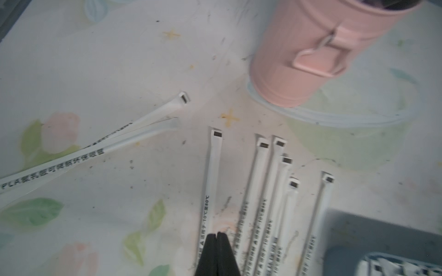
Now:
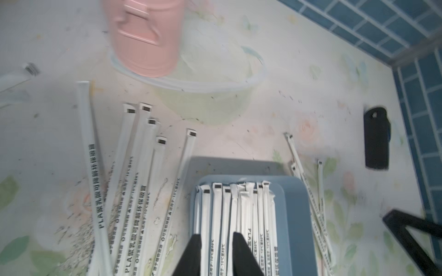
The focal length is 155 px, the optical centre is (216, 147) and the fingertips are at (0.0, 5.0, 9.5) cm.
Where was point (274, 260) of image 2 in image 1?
out of view
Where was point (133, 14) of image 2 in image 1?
[333, 46]
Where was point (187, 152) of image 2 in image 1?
[323, 203]
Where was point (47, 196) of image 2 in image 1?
[186, 226]
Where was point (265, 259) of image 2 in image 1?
out of view
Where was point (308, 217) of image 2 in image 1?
out of view
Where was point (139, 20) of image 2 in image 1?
[330, 51]
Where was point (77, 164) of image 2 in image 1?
[212, 197]
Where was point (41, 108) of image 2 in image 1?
[188, 135]
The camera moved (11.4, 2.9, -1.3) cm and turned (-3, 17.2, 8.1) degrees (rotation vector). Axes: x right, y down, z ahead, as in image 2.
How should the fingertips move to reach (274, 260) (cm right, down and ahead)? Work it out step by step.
Match in image 1: out of view, so can't triangulate
Depth by eye ≈ 24.0 cm
Right of the camera ≈ 9.1 cm
Down from the camera ≈ 16.3 cm
From the fingertips = (right, down, depth) - fingertips = (9.1, 16.3, 24.0) - (0.0, 5.0, 9.5) = (9.1, 11.3, 14.5) cm
If I closed now, would that point be between the fingertips? no
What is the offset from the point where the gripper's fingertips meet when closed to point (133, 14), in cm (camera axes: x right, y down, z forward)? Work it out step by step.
Match in image 1: (333, 46)
Lens distortion: small
With the camera's turn undone = (333, 46) rotated by (3, -17.2, -8.1) degrees = (261, 39)
Disparity in x = 261 - 133 = 128 px
Pixels from centre = 261 - 216 = 45 px
Depth = (focal length * move right - pixels from centre * move ahead) / disparity = (155 * 11.4 - 45 * (-1.3)) / 128 = (1767 - (-58.5)) / 128 = 1825.5 / 128 = 14.3 cm
Right of the camera ≈ -7.6 cm
Down from the camera ≈ -11.5 cm
From the fingertips = (right, down, depth) - fingertips = (-7.6, -11.5, 14.3) - (0.0, 5.0, 9.5) = (-7.6, -16.5, 4.8) cm
If I closed now, would that point be between the fingertips? no
